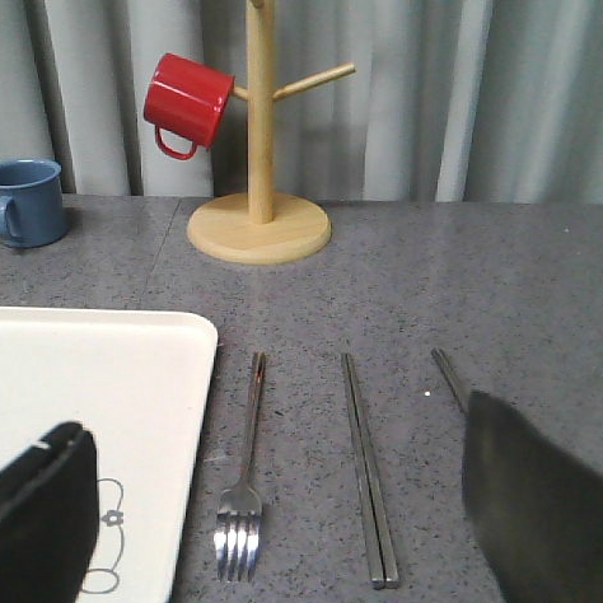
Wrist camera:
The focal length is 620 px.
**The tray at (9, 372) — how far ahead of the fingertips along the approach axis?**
Roughly 11.8 inches.

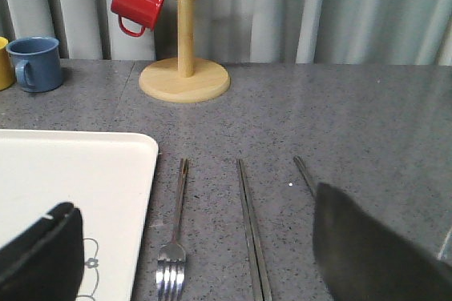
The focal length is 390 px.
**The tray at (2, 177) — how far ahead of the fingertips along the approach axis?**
Roughly 11.3 inches.

